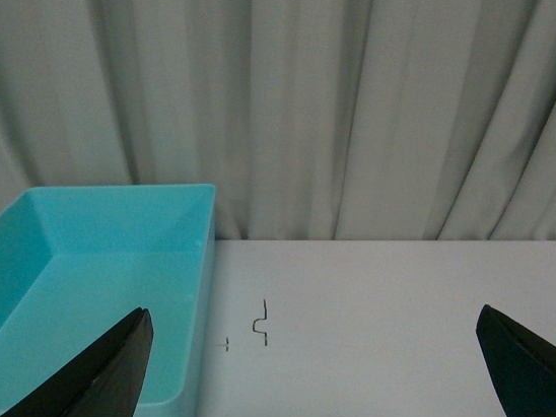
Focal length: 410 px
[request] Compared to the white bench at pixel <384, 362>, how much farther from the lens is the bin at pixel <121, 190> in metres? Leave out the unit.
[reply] 0.096
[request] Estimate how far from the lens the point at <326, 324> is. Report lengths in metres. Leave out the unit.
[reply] 0.452
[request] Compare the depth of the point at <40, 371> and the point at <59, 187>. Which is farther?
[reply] point at <59, 187>
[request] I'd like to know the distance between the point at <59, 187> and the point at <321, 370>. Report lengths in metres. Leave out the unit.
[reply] 0.380
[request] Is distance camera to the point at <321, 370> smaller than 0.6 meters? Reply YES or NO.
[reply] YES.
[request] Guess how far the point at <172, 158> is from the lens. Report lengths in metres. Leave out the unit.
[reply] 0.516
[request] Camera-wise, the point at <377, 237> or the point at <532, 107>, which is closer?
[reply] point at <532, 107>
